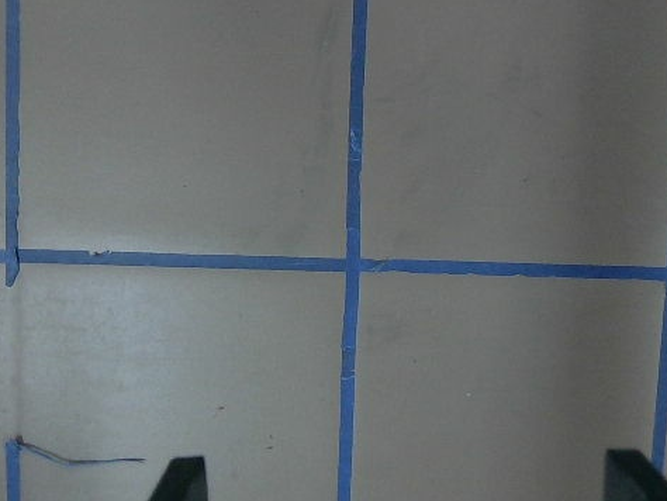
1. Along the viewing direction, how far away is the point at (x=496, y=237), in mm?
~475mm
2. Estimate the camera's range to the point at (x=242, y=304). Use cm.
~48cm
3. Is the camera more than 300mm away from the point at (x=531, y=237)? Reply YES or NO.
YES
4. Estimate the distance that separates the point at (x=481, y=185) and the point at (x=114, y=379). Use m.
~0.30m
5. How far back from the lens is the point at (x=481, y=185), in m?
~0.47m
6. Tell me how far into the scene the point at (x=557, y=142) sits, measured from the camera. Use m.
~0.47m
